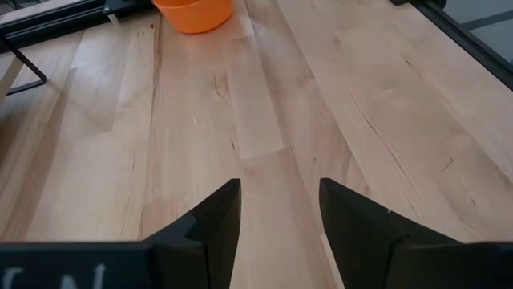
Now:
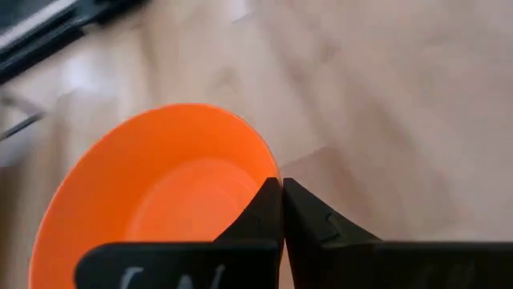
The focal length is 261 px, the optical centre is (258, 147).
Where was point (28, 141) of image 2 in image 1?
[30, 101]
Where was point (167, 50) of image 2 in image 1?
[175, 50]
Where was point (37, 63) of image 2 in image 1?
[57, 37]
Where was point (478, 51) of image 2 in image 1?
[416, 103]
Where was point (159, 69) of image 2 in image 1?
[164, 64]
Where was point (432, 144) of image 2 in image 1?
[364, 166]
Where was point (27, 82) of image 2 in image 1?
[43, 51]
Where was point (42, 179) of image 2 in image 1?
[34, 135]
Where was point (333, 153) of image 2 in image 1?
[286, 158]
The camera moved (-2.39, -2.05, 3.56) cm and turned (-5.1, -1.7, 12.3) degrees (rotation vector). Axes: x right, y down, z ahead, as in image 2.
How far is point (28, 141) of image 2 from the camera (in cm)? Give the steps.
Match in image 1: (30, 101)
Lens distortion: small
With the camera's turn undone = (30, 101) rotated by (5.1, 1.7, -12.3) degrees = (34, 127)
Parallax in y = 127 − 141 = -14 px
Pixels from centre = 127 − 147 = -20 px
Depth = (focal length × move down − pixels from centre × move ahead) ÷ parallax = (261 × (-2.05) − (-20) × 3.56) ÷ (-14) = (-535.05 − (-71.2)) ÷ (-14) = -463.85 ÷ (-14) = 33.1 cm
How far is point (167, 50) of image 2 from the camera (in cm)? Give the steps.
Match in image 1: (175, 50)
Lens distortion: small
With the camera's turn undone = (175, 50) rotated by (5.1, 1.7, -12.3) degrees = (159, 44)
Parallax in x = 159 − 167 = -8 px, too small to triangulate
Depth by eye ≈ 31.3 cm
